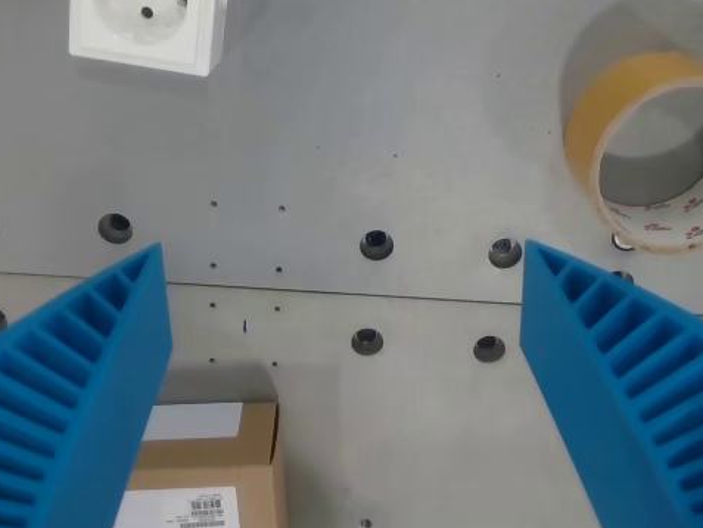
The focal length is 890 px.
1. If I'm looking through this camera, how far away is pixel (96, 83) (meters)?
0.441
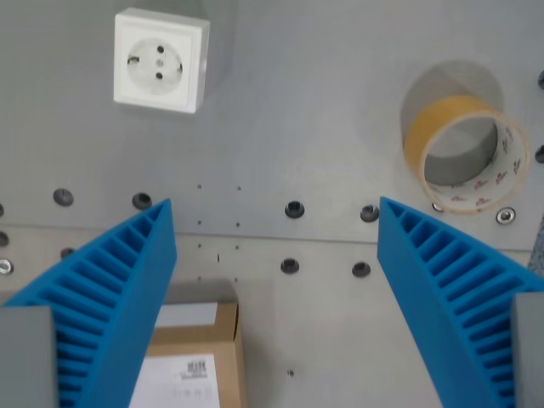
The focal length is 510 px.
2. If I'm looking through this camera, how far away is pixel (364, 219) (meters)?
0.481
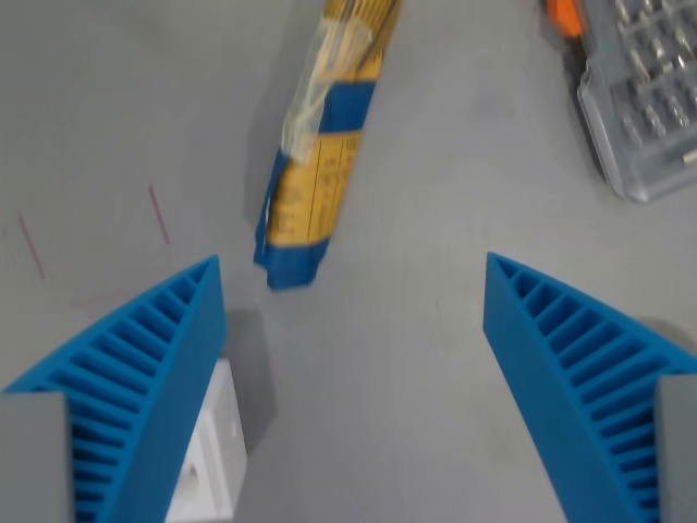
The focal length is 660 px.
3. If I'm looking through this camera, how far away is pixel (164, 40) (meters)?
0.290
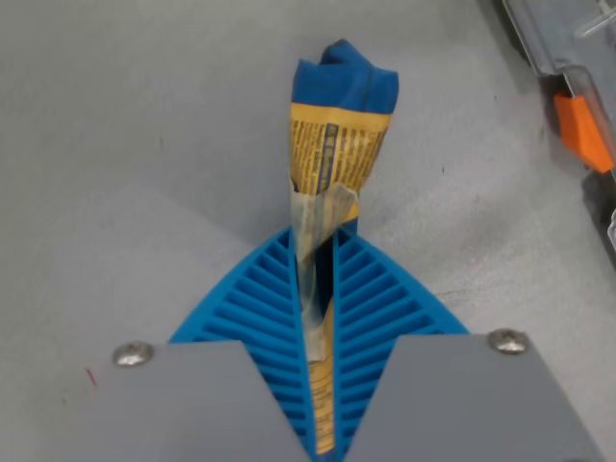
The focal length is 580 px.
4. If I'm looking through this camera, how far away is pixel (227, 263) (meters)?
0.216
